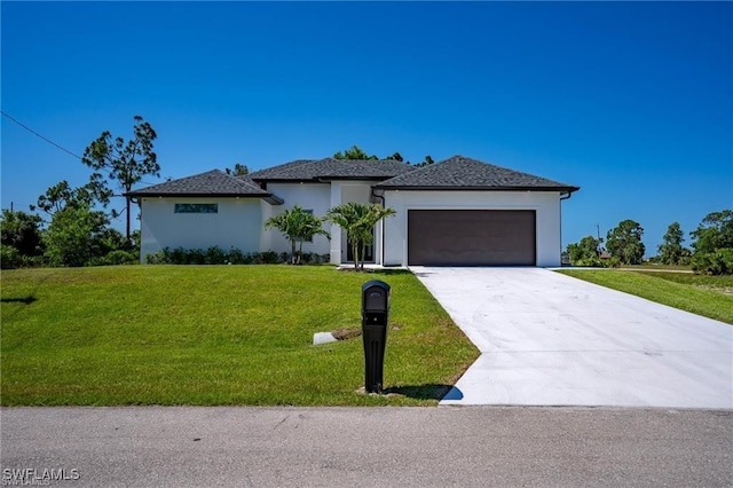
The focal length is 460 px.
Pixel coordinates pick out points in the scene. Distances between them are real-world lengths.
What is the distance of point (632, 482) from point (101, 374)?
6352 millimetres

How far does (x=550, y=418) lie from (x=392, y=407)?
162cm

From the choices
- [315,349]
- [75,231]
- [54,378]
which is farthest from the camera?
[75,231]

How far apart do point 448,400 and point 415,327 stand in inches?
135

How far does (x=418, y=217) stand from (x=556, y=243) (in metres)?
5.70

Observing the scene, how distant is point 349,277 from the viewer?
47.3ft

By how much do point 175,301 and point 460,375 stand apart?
26.5ft

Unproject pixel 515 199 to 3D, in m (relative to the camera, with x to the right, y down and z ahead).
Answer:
(6.11, -1.80, 18.66)

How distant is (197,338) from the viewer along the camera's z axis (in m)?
9.07

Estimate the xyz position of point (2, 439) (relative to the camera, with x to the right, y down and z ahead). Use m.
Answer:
(-3.31, 1.78, 4.15)

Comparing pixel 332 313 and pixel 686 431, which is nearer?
pixel 686 431

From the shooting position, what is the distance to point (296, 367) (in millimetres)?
6426

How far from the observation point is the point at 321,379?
5.79 meters

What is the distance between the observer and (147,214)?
68.3ft

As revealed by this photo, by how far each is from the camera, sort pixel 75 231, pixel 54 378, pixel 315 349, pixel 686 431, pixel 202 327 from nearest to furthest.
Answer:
pixel 686 431, pixel 54 378, pixel 315 349, pixel 202 327, pixel 75 231

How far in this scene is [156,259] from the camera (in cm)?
2045

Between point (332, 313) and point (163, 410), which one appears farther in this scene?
point (332, 313)

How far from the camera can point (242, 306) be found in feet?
36.2

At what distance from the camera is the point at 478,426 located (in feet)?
14.5

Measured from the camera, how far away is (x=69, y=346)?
8.84m

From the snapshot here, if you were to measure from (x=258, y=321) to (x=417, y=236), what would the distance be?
995 cm

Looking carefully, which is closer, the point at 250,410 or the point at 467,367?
the point at 250,410

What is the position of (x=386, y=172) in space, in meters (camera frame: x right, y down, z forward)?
(0.99, -3.55, 22.62)
